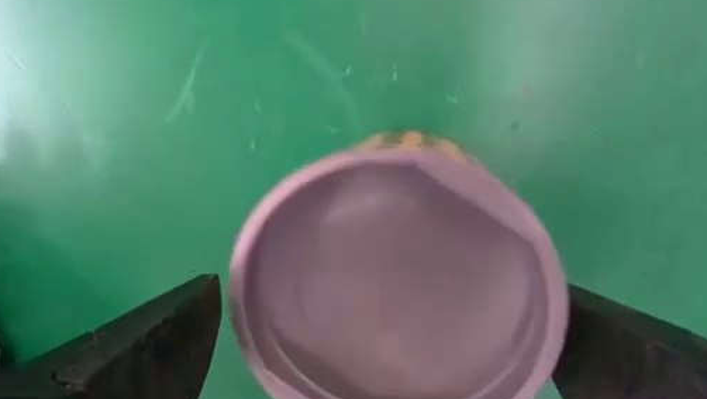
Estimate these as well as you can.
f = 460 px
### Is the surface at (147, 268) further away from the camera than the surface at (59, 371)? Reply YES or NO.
YES

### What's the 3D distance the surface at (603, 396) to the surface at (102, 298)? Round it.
about 16 centimeters

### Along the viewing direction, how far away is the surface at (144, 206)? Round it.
about 16 centimeters

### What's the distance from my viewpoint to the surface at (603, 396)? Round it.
about 8 centimeters

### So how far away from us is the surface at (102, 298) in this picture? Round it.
about 17 centimeters

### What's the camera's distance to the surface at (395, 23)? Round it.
about 14 centimeters

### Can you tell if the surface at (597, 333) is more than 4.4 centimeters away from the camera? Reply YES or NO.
YES

